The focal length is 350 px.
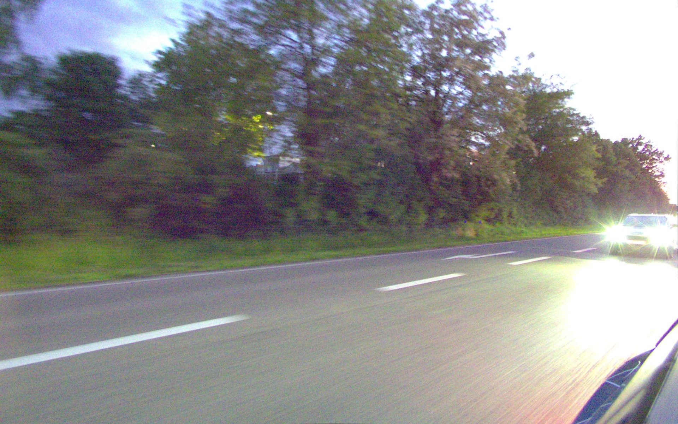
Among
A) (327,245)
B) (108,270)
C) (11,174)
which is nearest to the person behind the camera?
(108,270)

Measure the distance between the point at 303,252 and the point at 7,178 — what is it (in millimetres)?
8587

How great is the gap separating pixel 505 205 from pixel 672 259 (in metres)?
13.3

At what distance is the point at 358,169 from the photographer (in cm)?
1867

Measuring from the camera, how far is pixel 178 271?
8.14 m

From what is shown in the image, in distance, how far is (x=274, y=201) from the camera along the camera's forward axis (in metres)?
14.5

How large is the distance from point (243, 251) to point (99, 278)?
457 centimetres

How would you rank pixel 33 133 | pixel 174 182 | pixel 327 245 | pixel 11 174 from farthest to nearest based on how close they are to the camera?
pixel 33 133 → pixel 327 245 → pixel 174 182 → pixel 11 174

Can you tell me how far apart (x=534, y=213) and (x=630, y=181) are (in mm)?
28883

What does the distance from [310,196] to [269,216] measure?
2.77m

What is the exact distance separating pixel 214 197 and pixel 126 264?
349 cm

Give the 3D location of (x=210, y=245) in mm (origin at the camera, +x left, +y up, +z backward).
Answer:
(3986, -1144, -11268)

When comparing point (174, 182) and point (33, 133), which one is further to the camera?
point (33, 133)

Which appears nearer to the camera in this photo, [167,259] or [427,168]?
[167,259]

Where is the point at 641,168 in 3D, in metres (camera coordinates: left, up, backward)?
(-49.83, 6.25, -56.97)

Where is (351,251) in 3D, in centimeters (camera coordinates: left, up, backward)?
(-65, -156, -1301)

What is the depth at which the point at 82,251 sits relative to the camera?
8.90m

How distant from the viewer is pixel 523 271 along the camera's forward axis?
8958 mm

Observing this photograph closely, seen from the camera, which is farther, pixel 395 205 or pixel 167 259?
pixel 395 205

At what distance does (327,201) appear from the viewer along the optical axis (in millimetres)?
17596

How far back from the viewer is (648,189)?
57.1 meters

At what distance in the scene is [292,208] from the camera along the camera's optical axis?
15.0 metres

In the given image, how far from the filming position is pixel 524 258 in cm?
1142
